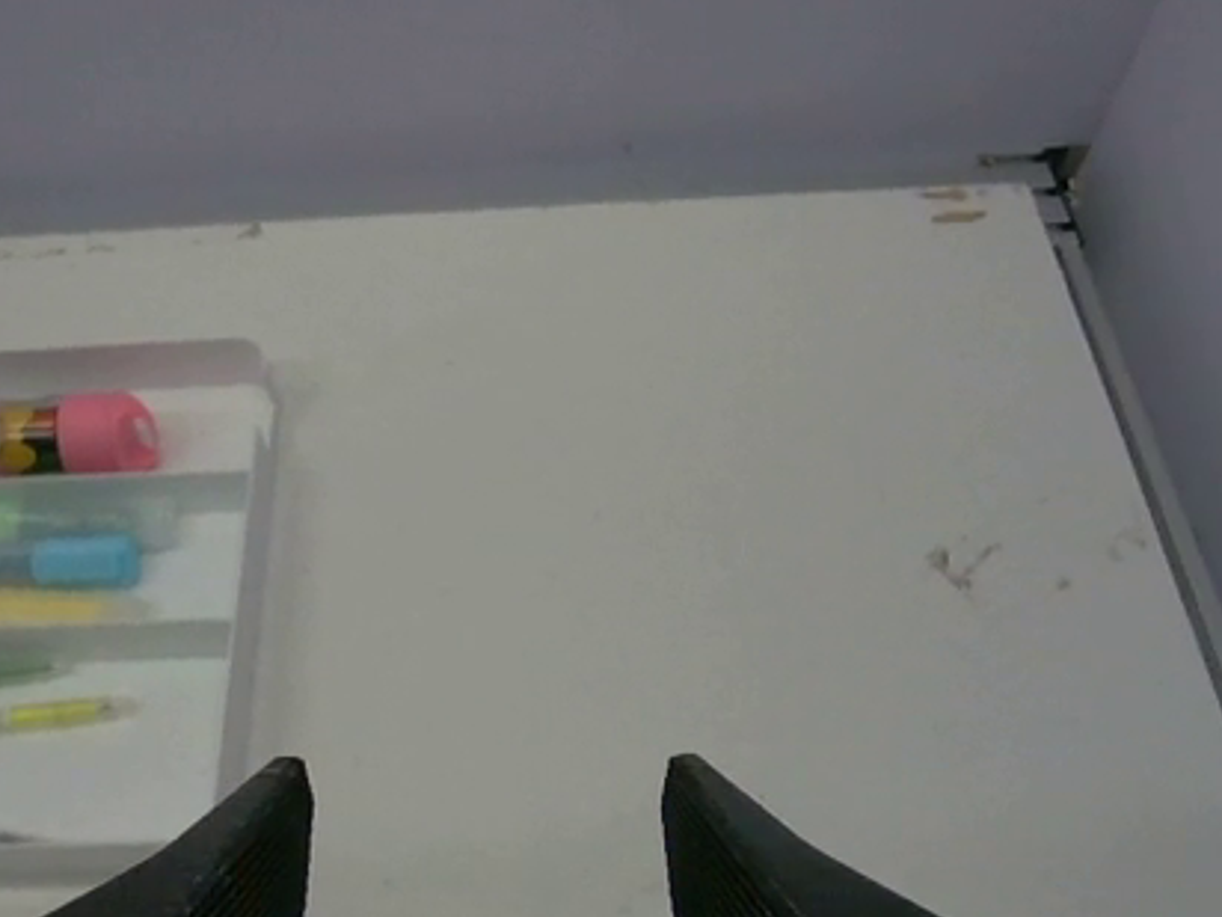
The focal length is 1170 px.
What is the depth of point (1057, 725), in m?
0.492
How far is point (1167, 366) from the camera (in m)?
0.604
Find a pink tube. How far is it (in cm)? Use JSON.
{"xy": [10, 437], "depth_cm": 54.9}
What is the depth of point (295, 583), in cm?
54.7
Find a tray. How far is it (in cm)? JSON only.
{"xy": [256, 529], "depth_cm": 54.3}
